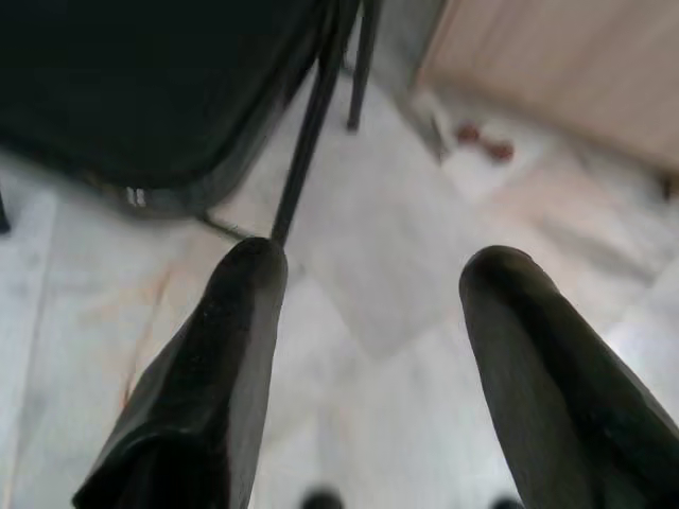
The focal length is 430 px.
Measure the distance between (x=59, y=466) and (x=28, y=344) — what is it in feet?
0.590

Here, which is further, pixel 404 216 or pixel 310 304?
pixel 404 216

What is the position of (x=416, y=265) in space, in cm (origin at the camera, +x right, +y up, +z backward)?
(13.5, -2.0, -76.3)

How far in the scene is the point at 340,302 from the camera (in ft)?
2.345

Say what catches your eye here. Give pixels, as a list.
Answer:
- black folding chair (159, 85)

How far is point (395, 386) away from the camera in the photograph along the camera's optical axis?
680 mm

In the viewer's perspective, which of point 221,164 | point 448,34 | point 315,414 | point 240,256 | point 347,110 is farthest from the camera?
point 347,110

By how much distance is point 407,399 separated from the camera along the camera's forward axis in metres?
0.676

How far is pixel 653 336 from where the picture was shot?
78.6 cm

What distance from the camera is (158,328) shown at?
66.0cm

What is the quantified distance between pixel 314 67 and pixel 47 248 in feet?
1.787

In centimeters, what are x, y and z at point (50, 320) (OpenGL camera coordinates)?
(-43.4, -10.0, -64.4)

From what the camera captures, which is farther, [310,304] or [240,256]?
[310,304]

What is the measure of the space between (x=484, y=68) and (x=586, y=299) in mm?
460

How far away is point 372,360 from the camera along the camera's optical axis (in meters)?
0.689

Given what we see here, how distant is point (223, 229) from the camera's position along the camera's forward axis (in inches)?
21.79

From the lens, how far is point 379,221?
78.6 centimetres

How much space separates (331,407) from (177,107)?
1.613ft
